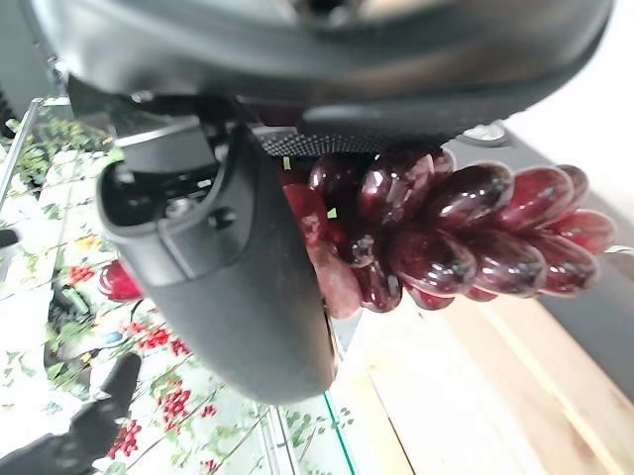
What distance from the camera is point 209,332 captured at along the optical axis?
0.207 ft

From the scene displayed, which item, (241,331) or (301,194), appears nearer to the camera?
(241,331)

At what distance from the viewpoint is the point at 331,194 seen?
4.20 inches

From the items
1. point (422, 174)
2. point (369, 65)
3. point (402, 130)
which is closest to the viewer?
point (369, 65)

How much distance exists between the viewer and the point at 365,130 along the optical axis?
0.218 ft

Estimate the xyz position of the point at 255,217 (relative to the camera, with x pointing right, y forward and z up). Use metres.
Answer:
(-0.011, 0.057, 0.005)

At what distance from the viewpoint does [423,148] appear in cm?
8.7

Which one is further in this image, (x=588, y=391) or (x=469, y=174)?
(x=588, y=391)

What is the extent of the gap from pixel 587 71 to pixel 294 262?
80.1 cm

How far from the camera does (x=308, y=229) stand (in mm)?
100

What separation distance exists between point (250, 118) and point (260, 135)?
0.01 meters

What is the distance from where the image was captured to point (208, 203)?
5.1 centimetres

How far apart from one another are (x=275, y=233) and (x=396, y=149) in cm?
4.8

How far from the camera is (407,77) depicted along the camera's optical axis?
47 millimetres

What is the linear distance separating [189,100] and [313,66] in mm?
21

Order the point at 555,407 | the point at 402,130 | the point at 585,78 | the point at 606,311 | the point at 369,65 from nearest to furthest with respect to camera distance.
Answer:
the point at 369,65, the point at 402,130, the point at 555,407, the point at 606,311, the point at 585,78

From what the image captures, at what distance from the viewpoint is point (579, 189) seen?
0.11 m

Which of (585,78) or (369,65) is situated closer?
(369,65)

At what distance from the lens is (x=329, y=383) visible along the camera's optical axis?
0.10 metres

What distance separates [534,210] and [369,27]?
0.09 metres

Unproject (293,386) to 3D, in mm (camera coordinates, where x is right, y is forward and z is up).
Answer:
(-6, 82, -39)

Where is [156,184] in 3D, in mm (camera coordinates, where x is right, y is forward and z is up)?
(-29, 54, 11)
